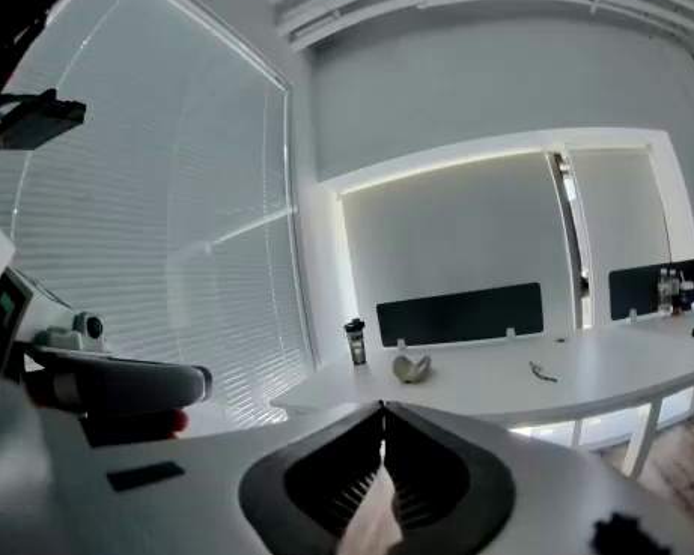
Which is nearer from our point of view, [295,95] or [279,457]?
[279,457]

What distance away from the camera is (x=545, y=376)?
482 mm

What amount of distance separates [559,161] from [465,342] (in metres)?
1.22

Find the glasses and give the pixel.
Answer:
(544, 373)

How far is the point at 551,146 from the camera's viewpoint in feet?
2.94

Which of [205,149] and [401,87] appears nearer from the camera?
[205,149]

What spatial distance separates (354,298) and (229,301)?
79.5cm

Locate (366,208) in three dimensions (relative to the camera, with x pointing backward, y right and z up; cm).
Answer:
(-141.1, 11.7, 44.0)

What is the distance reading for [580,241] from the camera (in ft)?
2.84

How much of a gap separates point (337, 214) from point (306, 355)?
90.2 cm

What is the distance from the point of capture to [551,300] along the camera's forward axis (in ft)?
3.00

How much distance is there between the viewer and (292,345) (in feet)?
3.35

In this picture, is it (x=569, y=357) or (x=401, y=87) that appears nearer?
(x=569, y=357)

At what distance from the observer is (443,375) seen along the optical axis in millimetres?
712

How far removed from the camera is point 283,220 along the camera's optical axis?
3.663 feet

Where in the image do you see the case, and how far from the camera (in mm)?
(414, 370), 742 mm

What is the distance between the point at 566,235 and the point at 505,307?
1.959 ft

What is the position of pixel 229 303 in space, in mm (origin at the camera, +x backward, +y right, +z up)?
(-817, -438, -91)

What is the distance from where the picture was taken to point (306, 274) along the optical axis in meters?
1.14
